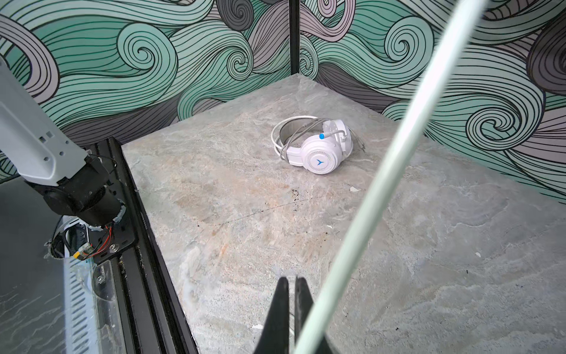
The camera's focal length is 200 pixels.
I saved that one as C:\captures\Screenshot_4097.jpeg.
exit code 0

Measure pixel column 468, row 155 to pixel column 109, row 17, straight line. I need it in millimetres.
The distance is about 993 mm.

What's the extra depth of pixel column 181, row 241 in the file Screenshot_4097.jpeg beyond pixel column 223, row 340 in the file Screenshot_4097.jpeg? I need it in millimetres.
Roughly 102 mm farther from the camera.

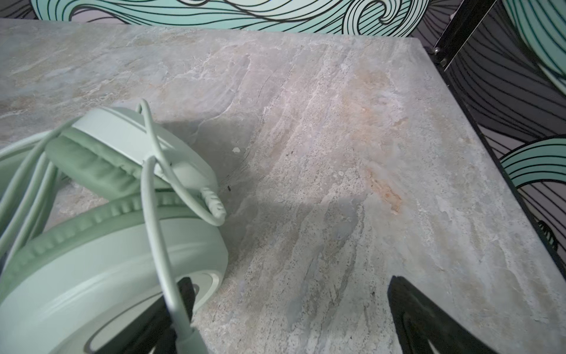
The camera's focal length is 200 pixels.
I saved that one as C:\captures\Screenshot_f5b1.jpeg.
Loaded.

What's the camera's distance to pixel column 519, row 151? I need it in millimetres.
Roughly 283 mm.

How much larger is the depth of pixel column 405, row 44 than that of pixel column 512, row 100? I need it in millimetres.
Around 74 mm, I think.

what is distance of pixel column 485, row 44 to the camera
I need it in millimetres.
Looks like 331 mm.

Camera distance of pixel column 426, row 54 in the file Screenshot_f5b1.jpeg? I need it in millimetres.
Looks like 353 mm.

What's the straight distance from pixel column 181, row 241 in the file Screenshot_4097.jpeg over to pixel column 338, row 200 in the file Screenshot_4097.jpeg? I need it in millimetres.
Looks like 340 mm.

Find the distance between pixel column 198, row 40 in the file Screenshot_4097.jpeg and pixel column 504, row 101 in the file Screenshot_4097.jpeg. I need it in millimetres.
About 843 mm, straight-line.

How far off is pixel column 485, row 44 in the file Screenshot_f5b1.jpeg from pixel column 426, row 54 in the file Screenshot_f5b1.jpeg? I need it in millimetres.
They're about 86 mm apart.

